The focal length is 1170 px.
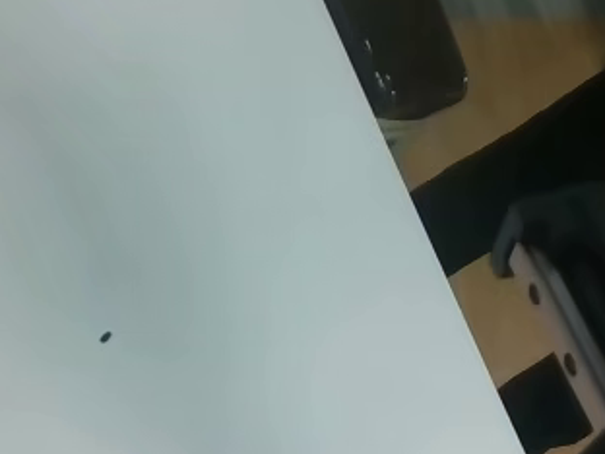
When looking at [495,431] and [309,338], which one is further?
[495,431]

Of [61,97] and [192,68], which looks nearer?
[61,97]

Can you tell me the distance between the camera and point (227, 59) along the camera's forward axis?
2.386 ft

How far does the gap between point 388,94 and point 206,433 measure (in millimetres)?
1068

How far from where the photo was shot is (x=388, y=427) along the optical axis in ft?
2.341

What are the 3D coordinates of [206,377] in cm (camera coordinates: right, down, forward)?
(-4.9, 7.6, 59.3)

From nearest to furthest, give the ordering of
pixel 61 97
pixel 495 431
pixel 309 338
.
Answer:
pixel 61 97, pixel 309 338, pixel 495 431

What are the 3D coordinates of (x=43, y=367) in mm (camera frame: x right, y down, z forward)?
(-113, 61, 506)

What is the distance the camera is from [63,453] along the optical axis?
0.495m

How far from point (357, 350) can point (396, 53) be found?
98.7 centimetres

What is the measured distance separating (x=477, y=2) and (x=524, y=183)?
1.514 meters

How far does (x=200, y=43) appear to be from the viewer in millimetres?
709

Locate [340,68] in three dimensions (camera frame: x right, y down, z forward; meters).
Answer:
(0.027, -0.113, 0.848)

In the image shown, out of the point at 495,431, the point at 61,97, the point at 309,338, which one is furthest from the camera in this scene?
the point at 495,431

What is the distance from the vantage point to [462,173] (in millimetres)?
2079

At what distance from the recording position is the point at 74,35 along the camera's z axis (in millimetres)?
614

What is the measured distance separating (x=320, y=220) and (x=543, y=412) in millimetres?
1355

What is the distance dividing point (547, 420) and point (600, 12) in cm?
269.5

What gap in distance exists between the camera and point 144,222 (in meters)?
0.601

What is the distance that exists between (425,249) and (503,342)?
1.950m

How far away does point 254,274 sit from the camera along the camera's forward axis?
0.661 meters

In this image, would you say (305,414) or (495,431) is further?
(495,431)

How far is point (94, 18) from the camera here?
0.633 meters
